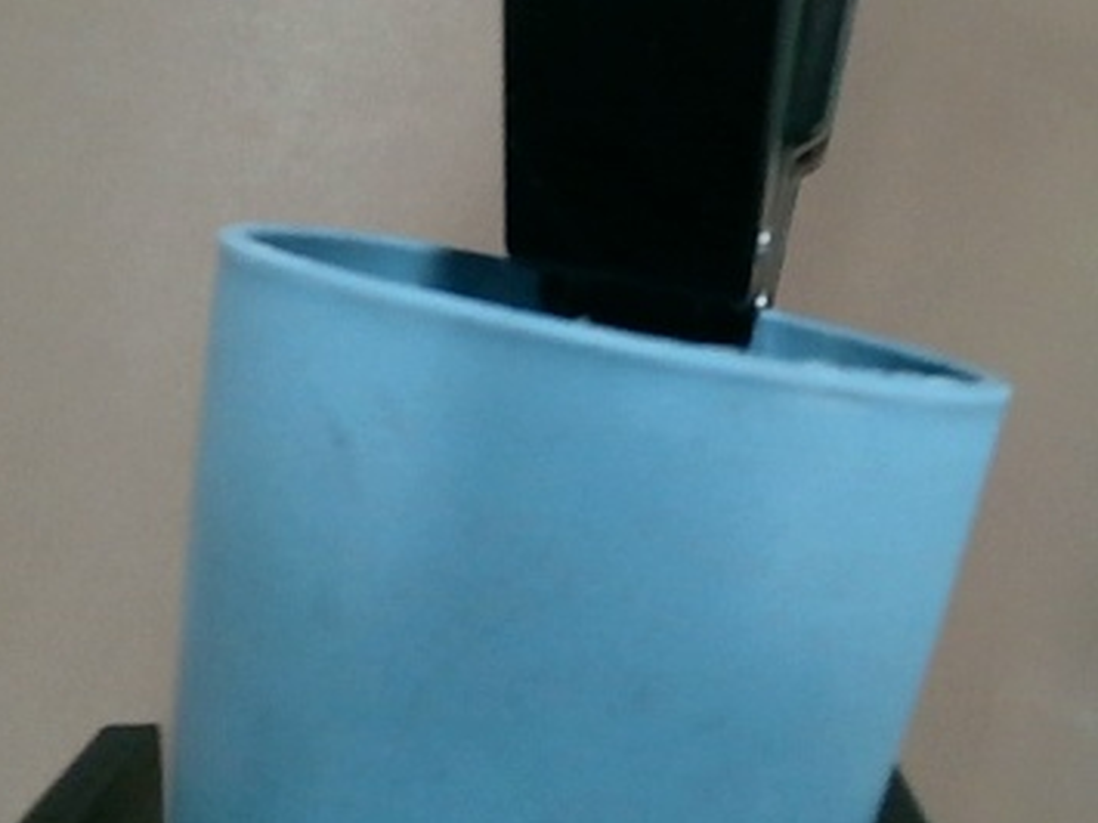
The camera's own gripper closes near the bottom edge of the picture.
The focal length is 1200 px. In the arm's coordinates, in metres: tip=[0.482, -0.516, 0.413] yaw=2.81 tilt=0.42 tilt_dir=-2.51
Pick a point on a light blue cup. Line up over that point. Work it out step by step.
Light blue cup: at (555, 685)
Going straight down, the gripper lands at: (488, 810)
Gap right in the picture ≈ -0.010 m (measured in the arm's xy plane; from this camera angle, the point appears right of the landing spot)
Gap up in the picture ≈ 0.018 m
Picture right, in the arm's axes = (cos(yaw), sin(yaw)) = (cos(2.81), sin(2.81)) = (-0.946, 0.326)
Picture up, in the arm's axes = (-sin(yaw), cos(yaw)) = (-0.326, -0.946)
Move = gap right · picture right + gap up · picture up = -0.010 · (-0.946, 0.326) + 0.018 · (-0.326, -0.946) = (0.004, -0.020) m
Goal = tip + move = (0.482, -0.516) + (0.004, -0.020) = (0.486, -0.536) m
Distance to move = √(0.004² + (-0.020)²) = 0.02040 m
Already lined up (within 0.02 m)? 0.02040 ≥ 0.02, so no
